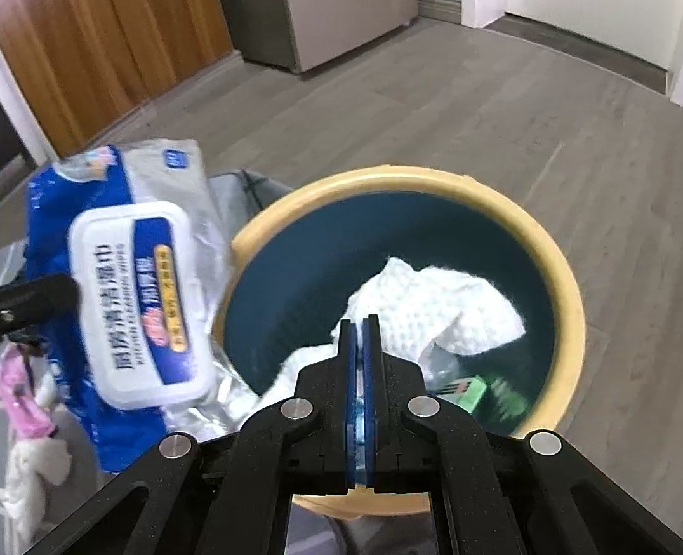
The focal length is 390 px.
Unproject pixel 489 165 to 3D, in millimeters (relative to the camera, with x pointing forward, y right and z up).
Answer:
(682, 279, 209)

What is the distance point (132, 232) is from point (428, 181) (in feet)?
0.743

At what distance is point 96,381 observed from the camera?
154 mm

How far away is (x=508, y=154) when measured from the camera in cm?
69.0

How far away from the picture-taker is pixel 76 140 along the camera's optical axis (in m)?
0.779

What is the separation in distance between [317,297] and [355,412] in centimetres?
30.7

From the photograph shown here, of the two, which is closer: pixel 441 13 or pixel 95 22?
pixel 95 22

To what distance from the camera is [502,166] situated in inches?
26.62

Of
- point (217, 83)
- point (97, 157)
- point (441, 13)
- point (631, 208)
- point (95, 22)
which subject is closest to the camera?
point (97, 157)

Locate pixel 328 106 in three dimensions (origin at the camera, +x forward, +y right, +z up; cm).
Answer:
(86.3, -3.4, 40.0)

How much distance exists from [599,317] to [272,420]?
21.94 inches

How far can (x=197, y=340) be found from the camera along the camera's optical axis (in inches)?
6.94

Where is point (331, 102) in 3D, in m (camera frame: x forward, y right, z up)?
(0.873, -0.028, 0.417)

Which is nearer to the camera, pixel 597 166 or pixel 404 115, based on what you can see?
pixel 597 166

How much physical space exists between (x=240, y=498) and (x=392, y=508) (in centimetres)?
14.7

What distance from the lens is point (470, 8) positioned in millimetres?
1039

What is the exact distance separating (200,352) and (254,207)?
25.7cm

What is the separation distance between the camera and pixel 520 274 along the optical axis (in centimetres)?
27.9

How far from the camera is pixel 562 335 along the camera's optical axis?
0.215 meters

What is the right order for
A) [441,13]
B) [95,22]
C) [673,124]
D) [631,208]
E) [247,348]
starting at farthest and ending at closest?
[441,13] > [673,124] > [95,22] > [631,208] > [247,348]

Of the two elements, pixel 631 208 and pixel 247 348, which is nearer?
pixel 247 348

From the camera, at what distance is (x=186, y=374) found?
17.2 centimetres

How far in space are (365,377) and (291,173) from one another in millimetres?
693
